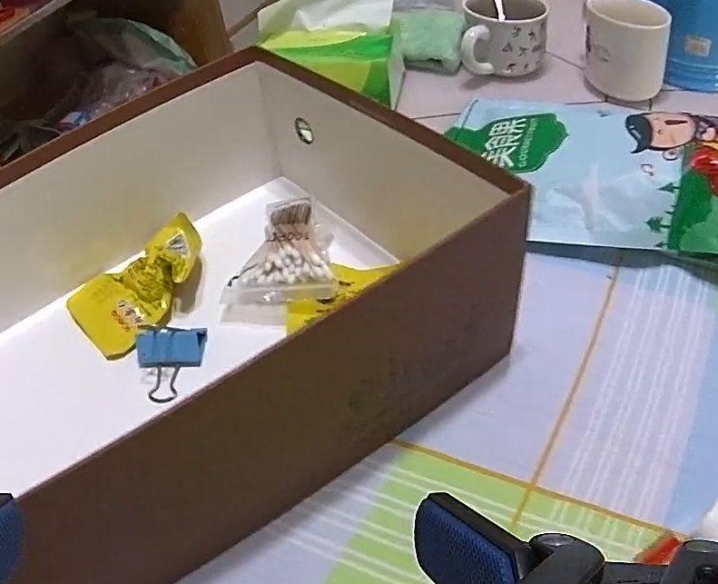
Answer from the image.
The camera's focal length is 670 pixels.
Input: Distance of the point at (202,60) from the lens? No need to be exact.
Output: approximately 1.31 meters
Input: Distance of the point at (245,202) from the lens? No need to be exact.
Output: approximately 0.52 meters
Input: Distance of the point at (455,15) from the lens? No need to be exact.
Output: approximately 0.70 meters
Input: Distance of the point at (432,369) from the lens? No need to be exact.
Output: approximately 0.34 meters
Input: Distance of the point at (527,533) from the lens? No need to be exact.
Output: approximately 0.32 meters
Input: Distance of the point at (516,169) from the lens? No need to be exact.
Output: approximately 0.48 meters
